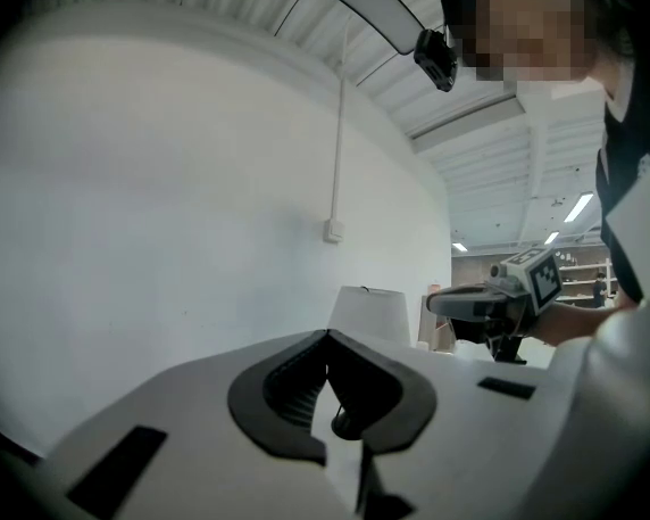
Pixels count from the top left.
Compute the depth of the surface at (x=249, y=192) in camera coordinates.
565 millimetres
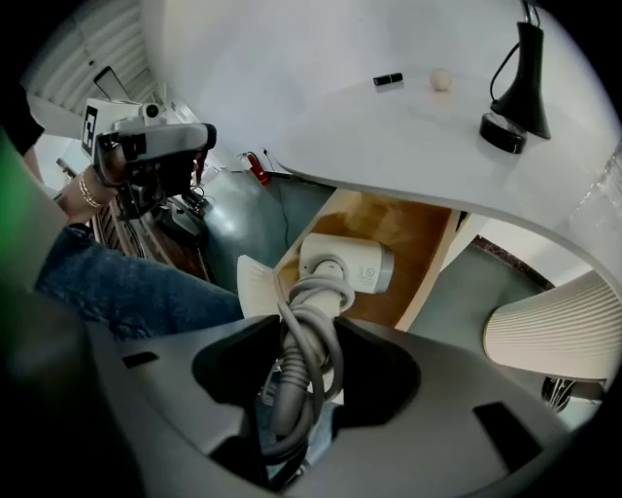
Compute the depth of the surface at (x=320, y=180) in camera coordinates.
131 millimetres
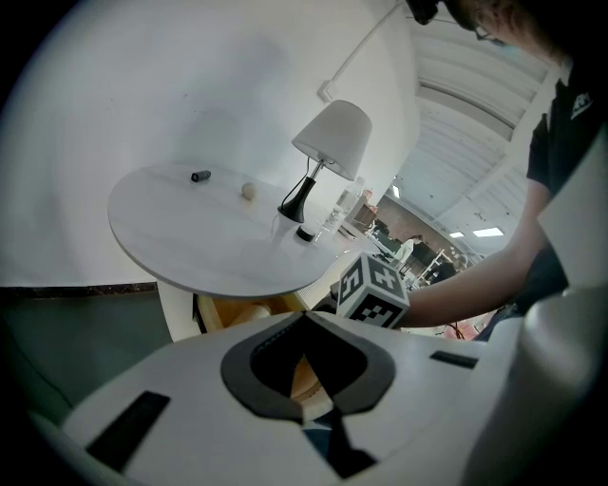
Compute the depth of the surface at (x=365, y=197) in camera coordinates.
1418 millimetres
